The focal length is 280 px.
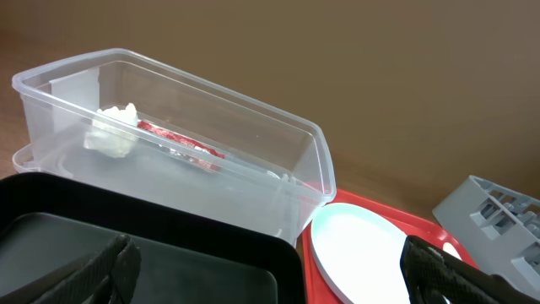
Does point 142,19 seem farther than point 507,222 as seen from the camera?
Yes

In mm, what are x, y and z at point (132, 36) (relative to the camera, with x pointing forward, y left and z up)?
(536, 274, 229)

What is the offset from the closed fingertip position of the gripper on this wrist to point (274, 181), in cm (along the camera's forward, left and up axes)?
(15.5, -0.4, 0.8)

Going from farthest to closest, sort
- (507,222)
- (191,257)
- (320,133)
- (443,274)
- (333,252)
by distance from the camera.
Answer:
(507,222) > (320,133) > (333,252) > (191,257) > (443,274)

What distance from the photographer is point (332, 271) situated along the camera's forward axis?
321 millimetres

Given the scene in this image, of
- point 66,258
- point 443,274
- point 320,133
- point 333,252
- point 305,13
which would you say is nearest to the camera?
point 443,274

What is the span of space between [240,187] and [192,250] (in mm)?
83

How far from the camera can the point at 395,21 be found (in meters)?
0.51

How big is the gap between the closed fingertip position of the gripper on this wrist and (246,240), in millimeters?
189

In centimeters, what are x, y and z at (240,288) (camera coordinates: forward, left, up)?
(26.2, 2.9, -13.0)

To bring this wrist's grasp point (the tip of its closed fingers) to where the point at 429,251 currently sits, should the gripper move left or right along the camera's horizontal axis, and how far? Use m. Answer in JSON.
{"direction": "right", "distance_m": 0.047}

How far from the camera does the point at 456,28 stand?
1.684 feet

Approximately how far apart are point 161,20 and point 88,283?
55.7 centimetres

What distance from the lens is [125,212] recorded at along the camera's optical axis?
0.26m

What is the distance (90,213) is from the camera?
25.4 cm

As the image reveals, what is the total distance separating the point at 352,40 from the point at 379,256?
0.39 metres

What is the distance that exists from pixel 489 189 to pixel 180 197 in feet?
1.92

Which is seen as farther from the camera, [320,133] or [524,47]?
[524,47]

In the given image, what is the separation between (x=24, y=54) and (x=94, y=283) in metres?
0.58

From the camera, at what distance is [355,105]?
23.46 inches

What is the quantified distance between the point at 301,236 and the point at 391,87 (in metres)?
0.39

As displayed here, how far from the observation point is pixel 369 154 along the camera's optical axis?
657 millimetres

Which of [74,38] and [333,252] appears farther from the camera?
[74,38]

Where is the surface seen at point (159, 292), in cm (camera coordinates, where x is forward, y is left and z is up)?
(23.1, 9.4, -11.9)

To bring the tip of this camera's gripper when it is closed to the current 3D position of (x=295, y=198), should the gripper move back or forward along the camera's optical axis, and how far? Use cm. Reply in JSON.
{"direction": "forward", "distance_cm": 16.6}

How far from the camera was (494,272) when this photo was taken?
411 mm

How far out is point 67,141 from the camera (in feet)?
0.83
